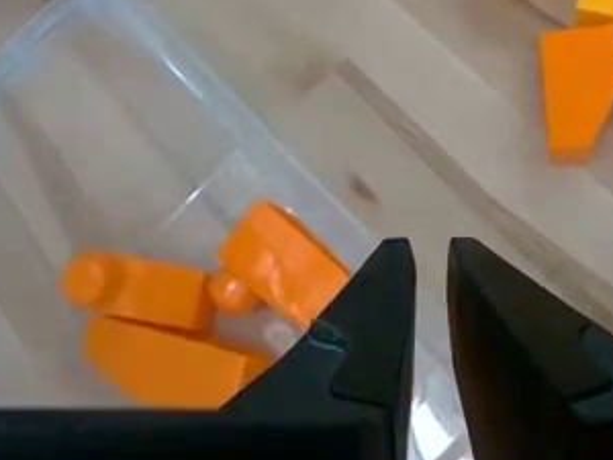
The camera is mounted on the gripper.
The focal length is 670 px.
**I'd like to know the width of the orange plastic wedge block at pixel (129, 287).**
1.2 inches

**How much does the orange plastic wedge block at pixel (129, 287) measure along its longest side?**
3.0 inches

